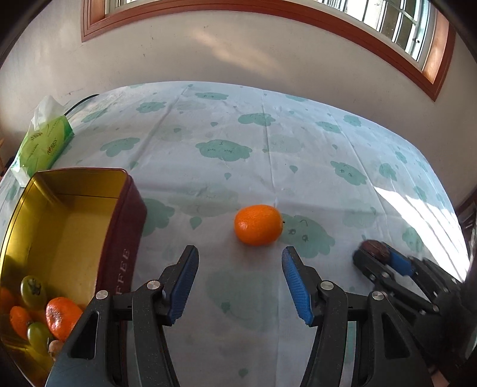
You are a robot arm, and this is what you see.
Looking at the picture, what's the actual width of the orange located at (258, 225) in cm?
~4.1 cm
